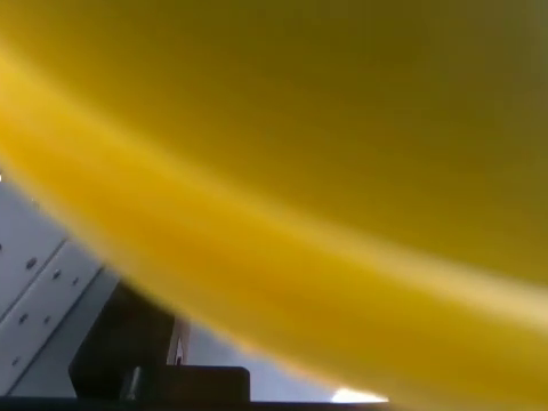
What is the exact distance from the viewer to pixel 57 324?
20.4 cm

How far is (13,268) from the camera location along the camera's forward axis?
15.2 centimetres

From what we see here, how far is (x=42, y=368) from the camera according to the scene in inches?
7.83

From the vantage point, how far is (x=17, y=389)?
19.4cm

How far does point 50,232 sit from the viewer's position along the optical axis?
6.49 inches

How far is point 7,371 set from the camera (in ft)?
0.597

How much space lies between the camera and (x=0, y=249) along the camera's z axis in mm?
140

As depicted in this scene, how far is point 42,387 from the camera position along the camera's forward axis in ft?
0.645
